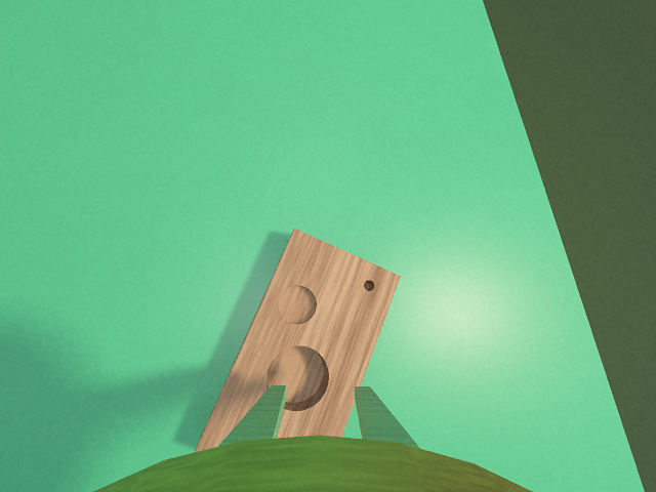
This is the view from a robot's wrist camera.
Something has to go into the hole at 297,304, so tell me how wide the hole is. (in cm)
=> 1.8
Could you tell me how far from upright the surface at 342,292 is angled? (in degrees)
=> 90
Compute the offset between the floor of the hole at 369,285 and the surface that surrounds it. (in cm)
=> 0.9
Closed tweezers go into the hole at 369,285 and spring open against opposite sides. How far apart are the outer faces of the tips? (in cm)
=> 0.5
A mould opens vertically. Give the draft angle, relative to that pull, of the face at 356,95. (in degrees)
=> 90
